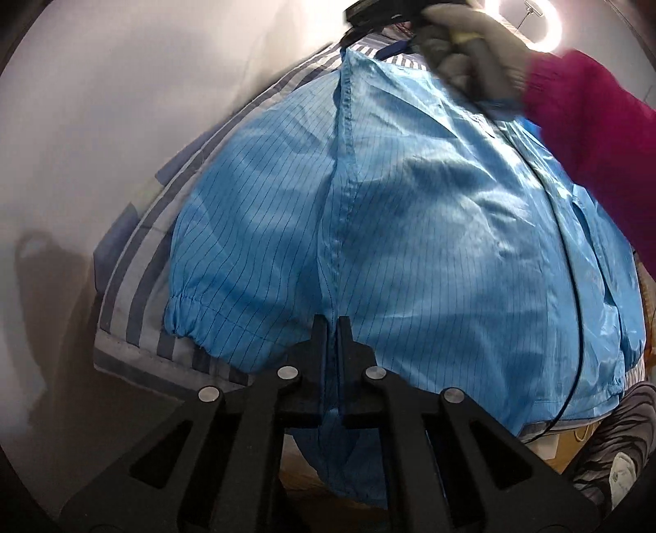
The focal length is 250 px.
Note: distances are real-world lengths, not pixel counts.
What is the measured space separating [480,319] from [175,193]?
21.8 cm

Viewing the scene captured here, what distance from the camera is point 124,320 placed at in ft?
0.345

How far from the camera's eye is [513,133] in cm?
32.6

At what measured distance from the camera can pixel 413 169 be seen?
0.169 metres

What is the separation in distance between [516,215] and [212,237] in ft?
0.823

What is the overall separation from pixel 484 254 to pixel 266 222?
0.147m

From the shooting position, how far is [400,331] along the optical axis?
0.126 m

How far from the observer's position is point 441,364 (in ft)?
0.401

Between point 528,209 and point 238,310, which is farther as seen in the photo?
point 528,209

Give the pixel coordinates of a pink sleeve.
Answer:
(593, 136)

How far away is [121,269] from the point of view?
11.6cm

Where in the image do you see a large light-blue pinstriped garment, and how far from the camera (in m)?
(410, 225), 0.155 m

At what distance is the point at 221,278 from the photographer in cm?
12.3

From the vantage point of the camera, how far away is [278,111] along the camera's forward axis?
0.184 metres

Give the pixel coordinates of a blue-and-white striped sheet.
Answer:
[135,287]

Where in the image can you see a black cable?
(574, 287)

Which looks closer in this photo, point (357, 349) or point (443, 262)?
point (357, 349)

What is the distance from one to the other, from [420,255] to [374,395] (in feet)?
0.316

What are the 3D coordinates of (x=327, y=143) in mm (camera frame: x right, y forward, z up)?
(1, 180, 94)

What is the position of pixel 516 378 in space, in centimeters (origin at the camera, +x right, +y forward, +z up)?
(12.8, 12.4, -7.5)
